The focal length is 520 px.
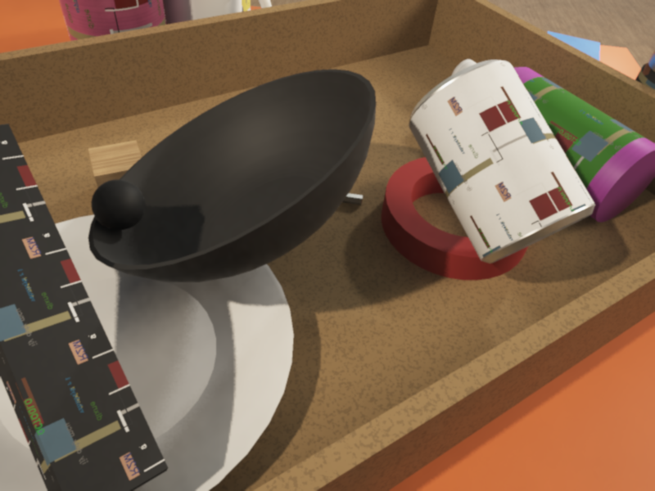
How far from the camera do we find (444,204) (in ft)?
1.40

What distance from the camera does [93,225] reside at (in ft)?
1.03

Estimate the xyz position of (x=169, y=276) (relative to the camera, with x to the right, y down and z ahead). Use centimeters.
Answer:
(-7.7, 1.5, 25.5)

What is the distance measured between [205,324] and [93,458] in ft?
0.40

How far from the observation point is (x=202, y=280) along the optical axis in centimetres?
27.0

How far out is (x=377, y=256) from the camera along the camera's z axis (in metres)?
0.38

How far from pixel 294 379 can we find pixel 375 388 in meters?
0.05

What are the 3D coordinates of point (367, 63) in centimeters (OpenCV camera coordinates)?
(4.5, -20.5, 58.6)

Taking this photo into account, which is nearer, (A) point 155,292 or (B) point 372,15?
(A) point 155,292

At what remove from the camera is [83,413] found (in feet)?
0.71

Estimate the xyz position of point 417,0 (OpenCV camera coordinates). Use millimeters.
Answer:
(99, -271, 575)

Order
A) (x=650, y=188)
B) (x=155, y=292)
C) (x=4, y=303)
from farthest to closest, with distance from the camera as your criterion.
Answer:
(x=650, y=188)
(x=155, y=292)
(x=4, y=303)

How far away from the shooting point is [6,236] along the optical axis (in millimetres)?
233

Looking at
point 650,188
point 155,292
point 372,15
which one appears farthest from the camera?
point 372,15

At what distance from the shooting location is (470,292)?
364mm

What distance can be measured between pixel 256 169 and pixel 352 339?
14.2 cm

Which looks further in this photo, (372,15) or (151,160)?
(372,15)

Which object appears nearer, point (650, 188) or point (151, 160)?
point (151, 160)

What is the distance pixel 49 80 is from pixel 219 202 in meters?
0.19

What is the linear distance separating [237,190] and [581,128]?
10.53 inches

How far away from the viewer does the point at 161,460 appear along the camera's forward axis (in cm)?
22.3

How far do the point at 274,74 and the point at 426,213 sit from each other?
0.23 m

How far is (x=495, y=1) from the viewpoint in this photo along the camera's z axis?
256.4cm
